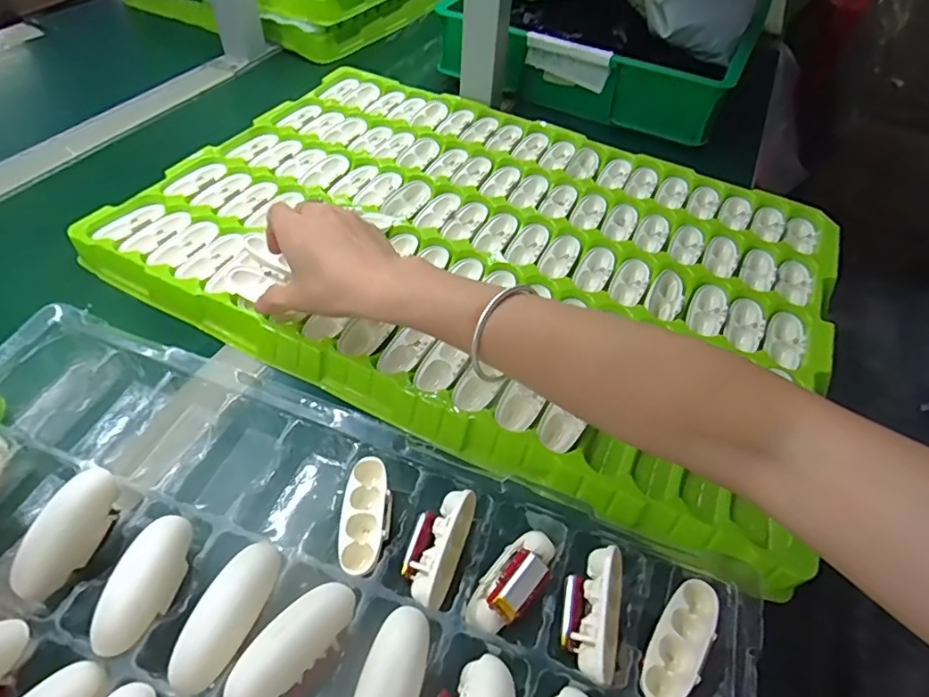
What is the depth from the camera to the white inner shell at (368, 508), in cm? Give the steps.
Edge pixels: (371, 456), (359, 576)
True size across the view ≈ 6.8 cm
Size in pixels = √((371 − 359)² + (576 − 456)²) = 121 px
Focal length ≈ 530 px
Depth = focal length × true size / size in pixels = 530 × 6.8 / 121 = 29.8 cm
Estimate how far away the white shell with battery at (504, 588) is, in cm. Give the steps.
Edge pixels: (547, 536), (473, 628)
True size across the view ≈ 6.2 cm
Size in pixels = √((547 − 473)² + (628 − 536)²) = 118 px
Depth = focal length × true size / size in pixels = 530 × 6.2 / 118 = 27.8 cm
